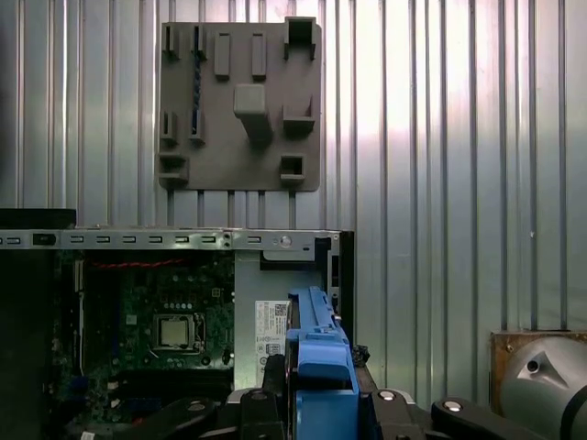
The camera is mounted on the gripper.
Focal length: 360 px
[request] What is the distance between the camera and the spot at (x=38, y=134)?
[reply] roughly 18.5 inches
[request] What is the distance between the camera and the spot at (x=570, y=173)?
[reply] roughly 18.6 inches
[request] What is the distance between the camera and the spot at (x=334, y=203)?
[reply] roughly 18.6 inches
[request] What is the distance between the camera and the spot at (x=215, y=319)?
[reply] roughly 17.8 inches
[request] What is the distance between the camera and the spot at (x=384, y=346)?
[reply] roughly 18.5 inches
